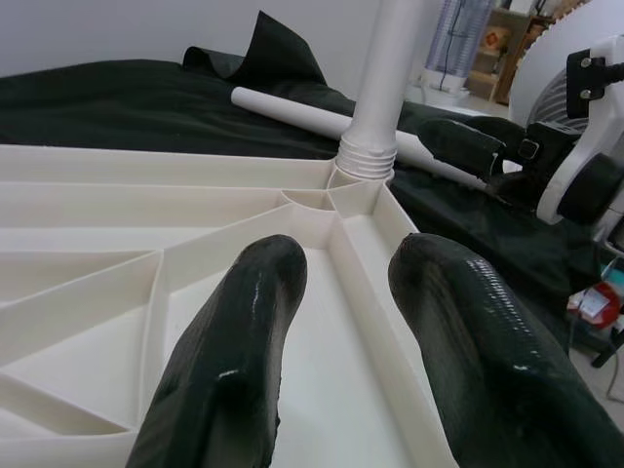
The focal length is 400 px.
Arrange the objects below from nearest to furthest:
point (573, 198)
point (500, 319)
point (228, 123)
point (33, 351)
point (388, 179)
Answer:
point (500, 319) → point (33, 351) → point (573, 198) → point (388, 179) → point (228, 123)

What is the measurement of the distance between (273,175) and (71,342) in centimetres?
18.6

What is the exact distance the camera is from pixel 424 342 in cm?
8.3

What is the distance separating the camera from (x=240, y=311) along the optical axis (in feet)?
0.21

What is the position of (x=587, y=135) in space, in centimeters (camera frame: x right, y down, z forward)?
(16.5, -5.9, 23.8)

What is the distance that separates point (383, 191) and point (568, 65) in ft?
0.50

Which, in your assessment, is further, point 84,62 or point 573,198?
point 84,62

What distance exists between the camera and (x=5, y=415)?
158mm

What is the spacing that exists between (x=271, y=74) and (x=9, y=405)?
1.863 feet

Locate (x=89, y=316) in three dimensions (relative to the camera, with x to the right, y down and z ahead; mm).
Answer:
(-113, 43, 196)

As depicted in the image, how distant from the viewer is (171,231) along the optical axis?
0.27 meters

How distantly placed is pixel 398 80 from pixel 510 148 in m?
0.10

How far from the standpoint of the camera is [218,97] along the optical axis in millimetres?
569

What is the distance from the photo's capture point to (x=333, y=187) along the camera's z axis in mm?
346

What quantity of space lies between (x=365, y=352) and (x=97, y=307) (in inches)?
5.63

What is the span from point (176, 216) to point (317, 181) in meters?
0.12

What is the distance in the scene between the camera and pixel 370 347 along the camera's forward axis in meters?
0.22

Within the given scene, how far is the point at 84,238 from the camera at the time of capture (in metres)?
0.25

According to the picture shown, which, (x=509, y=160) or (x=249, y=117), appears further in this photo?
(x=249, y=117)

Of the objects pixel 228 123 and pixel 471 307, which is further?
pixel 228 123

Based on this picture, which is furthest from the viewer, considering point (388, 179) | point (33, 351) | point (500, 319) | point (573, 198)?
point (388, 179)

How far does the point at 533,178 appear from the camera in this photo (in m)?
0.27

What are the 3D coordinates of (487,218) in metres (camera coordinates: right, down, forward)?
(0.164, -0.012, 0.376)
